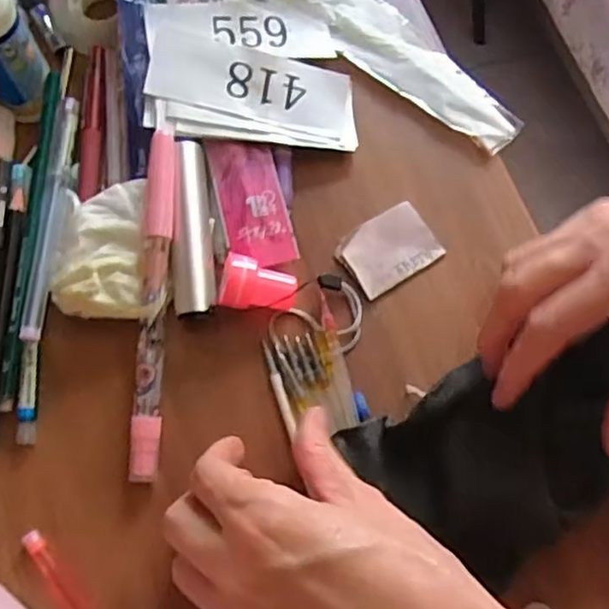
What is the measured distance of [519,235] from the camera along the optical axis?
354 millimetres

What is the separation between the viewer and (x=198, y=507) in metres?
0.255

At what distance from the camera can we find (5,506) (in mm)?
309

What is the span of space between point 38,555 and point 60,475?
3.7 cm

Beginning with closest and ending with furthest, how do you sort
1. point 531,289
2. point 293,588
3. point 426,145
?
point 293,588
point 531,289
point 426,145

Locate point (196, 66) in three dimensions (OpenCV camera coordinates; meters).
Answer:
(-0.059, -0.130, 0.356)

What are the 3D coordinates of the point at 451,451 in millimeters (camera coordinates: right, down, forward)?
(67, 67, 293)

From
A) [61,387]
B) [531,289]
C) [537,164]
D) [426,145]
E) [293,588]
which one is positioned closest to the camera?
[293,588]

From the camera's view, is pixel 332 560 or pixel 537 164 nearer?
pixel 332 560

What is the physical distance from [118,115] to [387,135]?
150mm

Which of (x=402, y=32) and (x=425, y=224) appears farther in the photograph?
(x=402, y=32)

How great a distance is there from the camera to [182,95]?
1.141 ft

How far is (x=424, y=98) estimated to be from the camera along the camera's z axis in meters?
0.374

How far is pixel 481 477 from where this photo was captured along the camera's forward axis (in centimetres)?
28.6

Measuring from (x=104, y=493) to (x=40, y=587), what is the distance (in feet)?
0.157

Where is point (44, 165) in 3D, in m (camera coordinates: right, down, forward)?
(-0.139, -0.074, 0.349)

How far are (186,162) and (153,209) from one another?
0.031 metres

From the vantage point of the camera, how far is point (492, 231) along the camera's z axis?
1.161 feet

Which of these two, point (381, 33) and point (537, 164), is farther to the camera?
point (537, 164)

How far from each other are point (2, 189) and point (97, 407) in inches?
4.77

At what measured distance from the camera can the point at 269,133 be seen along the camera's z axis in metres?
0.352

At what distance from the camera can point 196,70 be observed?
35.5 cm

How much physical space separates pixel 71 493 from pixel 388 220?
0.700 feet
